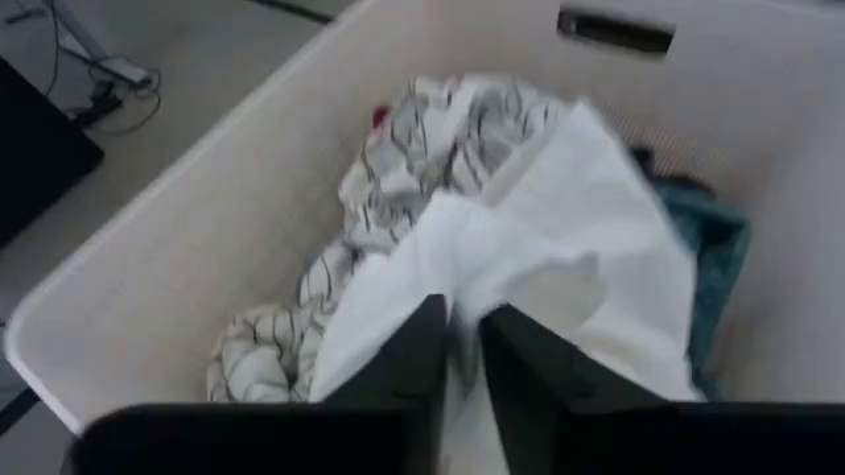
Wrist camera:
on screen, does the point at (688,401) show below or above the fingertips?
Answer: Below
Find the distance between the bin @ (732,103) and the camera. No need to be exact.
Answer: 255mm
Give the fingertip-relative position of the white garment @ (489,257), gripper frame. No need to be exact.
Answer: Right by 7mm; up by 12mm; forward by 10mm
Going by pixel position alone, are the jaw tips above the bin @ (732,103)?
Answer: No
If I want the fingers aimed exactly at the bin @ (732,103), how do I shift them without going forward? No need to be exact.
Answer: Right by 174mm; up by 47mm
